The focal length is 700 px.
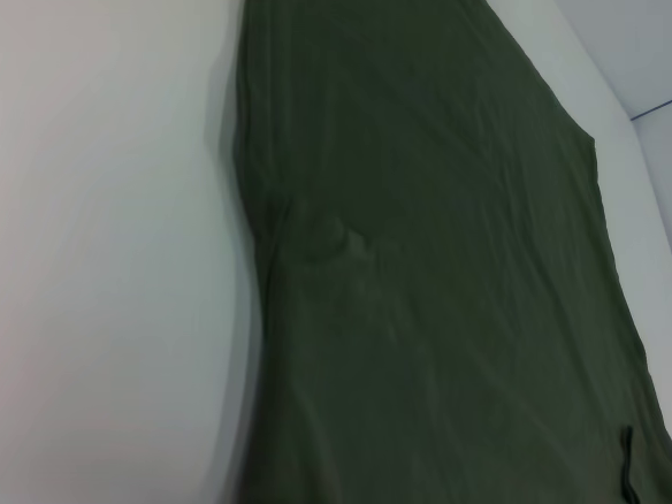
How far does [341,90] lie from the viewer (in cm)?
36.4

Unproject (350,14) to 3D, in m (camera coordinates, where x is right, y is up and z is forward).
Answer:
(0.008, 0.138, 0.410)

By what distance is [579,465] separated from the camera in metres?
0.432

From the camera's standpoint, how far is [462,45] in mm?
559

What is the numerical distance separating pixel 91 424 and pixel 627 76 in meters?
1.056

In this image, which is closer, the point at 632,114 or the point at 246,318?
the point at 246,318

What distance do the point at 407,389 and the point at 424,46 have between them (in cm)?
27.5

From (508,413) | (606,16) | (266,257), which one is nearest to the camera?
(266,257)

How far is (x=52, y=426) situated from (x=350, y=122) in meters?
0.228

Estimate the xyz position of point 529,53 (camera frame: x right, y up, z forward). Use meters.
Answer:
(0.202, 0.207, 0.742)

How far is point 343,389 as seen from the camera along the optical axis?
0.875 feet

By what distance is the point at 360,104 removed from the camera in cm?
37.5

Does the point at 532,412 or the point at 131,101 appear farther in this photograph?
the point at 532,412

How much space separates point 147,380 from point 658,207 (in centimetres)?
100.5

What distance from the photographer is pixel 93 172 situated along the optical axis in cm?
21.4

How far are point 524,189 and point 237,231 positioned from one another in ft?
1.150

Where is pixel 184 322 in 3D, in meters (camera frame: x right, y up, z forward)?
(-0.048, -0.023, 0.222)

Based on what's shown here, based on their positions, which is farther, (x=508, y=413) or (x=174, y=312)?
(x=508, y=413)

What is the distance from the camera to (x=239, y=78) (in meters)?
0.293

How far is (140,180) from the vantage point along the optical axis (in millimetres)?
229

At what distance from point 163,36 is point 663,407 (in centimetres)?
58.1

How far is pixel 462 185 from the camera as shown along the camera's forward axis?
0.453 m

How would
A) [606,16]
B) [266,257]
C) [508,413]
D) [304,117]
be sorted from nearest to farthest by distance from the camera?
[266,257] < [304,117] < [508,413] < [606,16]
